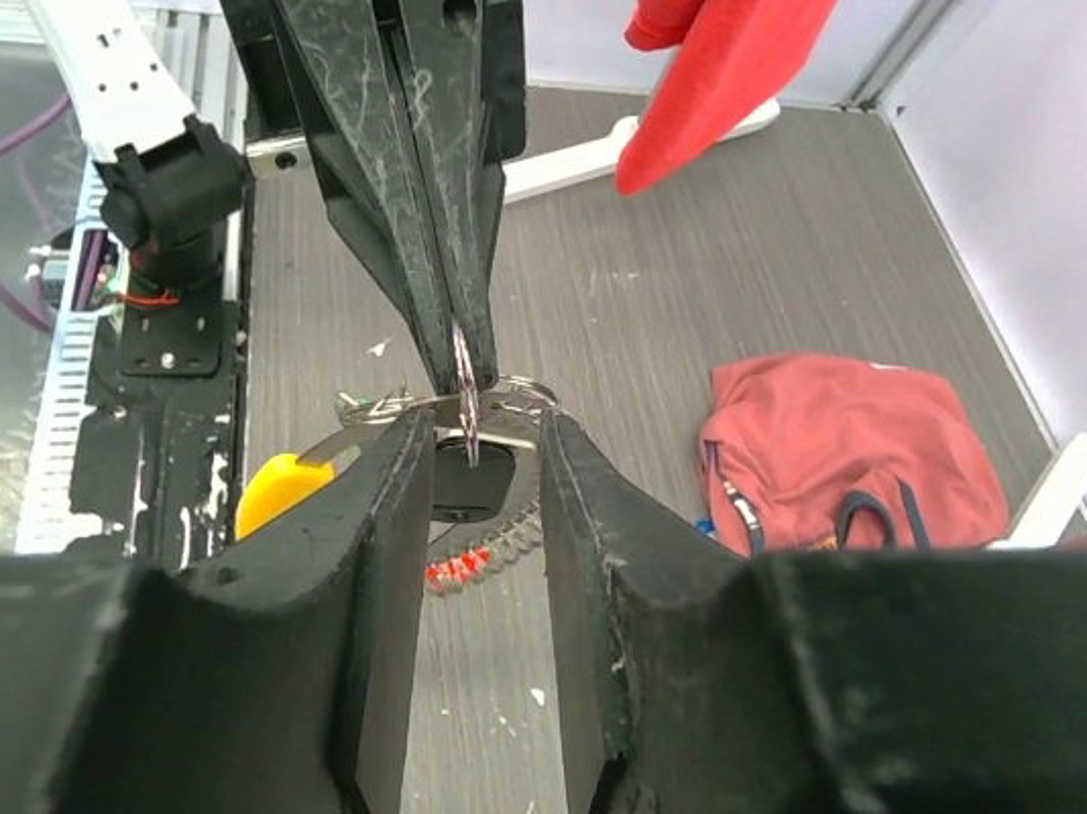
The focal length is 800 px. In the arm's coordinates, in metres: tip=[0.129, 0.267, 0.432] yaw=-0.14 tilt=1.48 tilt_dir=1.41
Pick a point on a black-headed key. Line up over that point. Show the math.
Black-headed key: pixel (477, 485)
Spot straight below the gripper: (444, 514)
Error right in the picture ≈ 0.007 m
Error up in the picture ≈ 0.006 m
Picture right, in the arm's axes = (cos(yaw), sin(yaw)) = (cos(-0.14), sin(-0.14)) = (0.990, -0.140)
Picture up, in the arm's axes = (-sin(yaw), cos(yaw)) = (0.140, 0.990)
Move = error right * picture right + error up * picture up = 0.007 * (0.990, -0.140) + 0.006 * (0.140, 0.990) = (0.008, 0.005) m
Goal = tip + move = (0.129, 0.267) + (0.008, 0.005) = (0.137, 0.272) m
Length of the move = sqrt(0.008^2 + 0.005^2) = 0.009 m
Already lined up (within 0.02 m)? 0.009 < 0.02, so yes
